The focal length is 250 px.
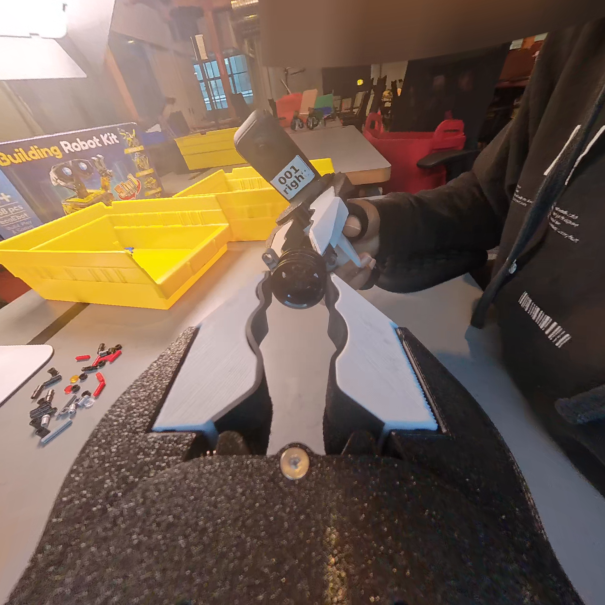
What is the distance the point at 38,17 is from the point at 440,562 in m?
0.832

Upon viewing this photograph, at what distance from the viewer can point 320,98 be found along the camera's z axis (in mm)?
3715

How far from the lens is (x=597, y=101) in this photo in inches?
6.04

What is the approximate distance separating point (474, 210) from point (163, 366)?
0.385 m

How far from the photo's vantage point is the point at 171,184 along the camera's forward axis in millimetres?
775

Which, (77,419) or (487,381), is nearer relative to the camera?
(487,381)

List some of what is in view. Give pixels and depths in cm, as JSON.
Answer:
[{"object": "black printed jacket", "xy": [540, 229], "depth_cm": 20.1}, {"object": "black ribbed plastic wheel assembly", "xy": [296, 278], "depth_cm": 13.1}, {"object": "printed cardboard kit box", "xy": [75, 173], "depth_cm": 49.0}]

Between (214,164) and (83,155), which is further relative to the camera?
(214,164)

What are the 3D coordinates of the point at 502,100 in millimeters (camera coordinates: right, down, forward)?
(2183, -2211, 2776)

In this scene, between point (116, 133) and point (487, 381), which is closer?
point (487, 381)

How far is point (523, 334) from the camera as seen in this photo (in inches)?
8.35

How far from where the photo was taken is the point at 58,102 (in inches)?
18.87

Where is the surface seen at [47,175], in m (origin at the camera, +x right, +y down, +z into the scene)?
(-0.461, -0.230, 0.459)

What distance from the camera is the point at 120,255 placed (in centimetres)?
30.4

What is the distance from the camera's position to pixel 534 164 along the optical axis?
0.719 feet

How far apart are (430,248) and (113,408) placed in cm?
37.8

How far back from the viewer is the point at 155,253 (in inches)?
21.19

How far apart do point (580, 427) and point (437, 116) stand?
1320 mm
